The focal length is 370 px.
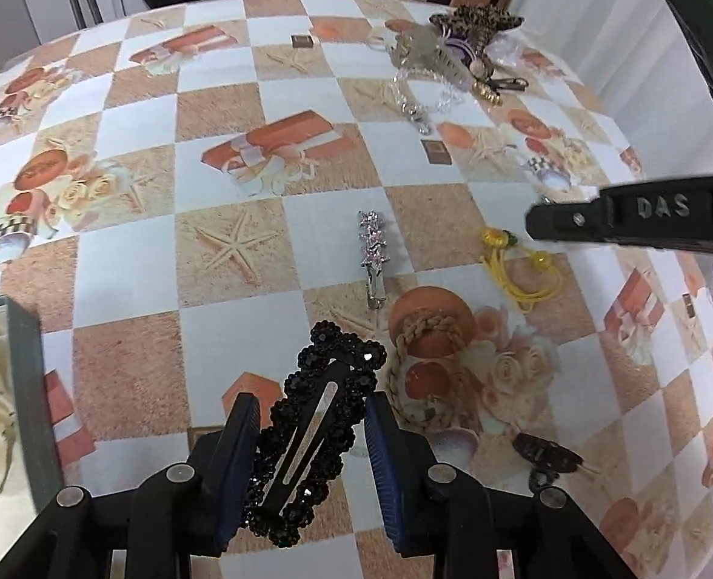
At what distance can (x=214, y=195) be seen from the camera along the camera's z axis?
0.212 m

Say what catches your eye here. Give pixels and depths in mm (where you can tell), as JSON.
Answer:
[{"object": "checked tablecloth", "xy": [224, 366], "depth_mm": 173}, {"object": "yellow hair tie", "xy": [521, 263]}, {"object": "grey open box", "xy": [23, 378], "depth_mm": 125}, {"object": "silver rhinestone clip", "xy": [372, 257], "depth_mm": 206}, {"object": "black beaded snap hair clip", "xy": [314, 438], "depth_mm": 109}]

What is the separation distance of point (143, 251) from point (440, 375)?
180mm

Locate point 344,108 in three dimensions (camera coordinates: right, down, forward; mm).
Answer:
(-6, -140, 266)

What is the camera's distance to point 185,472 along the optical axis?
2.66 inches

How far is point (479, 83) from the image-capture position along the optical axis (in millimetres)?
321

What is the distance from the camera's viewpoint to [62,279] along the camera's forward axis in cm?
17.1

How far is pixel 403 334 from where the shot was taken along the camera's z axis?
0.195 metres

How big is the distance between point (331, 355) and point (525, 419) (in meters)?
0.137

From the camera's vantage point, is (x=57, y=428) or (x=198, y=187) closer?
(x=57, y=428)

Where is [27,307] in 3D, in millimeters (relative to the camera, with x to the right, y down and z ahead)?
(-194, 8, 158)

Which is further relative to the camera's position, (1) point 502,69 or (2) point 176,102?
(1) point 502,69

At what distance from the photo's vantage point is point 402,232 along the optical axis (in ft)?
0.742

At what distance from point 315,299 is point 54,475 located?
0.169 m

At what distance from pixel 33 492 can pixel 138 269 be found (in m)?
0.133

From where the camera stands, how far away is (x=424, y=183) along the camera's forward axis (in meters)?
0.247

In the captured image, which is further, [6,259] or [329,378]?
[6,259]

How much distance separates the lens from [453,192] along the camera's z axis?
0.249 meters
